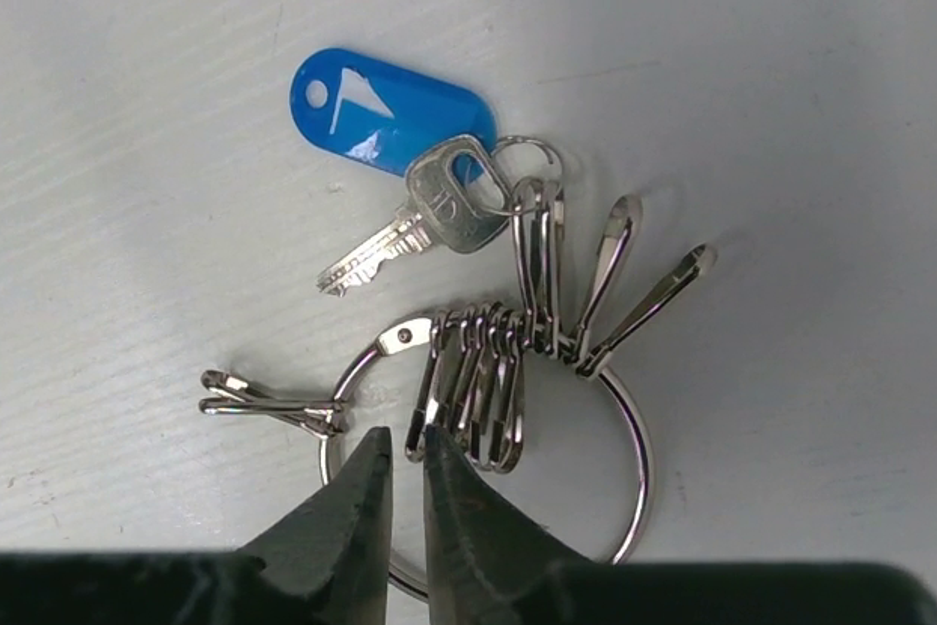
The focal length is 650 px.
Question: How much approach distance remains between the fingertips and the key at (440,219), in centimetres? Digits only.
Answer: 4

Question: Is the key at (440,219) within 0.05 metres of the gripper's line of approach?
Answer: Yes

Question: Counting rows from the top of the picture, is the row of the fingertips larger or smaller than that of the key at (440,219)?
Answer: Larger

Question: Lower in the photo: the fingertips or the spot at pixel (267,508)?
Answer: The spot at pixel (267,508)

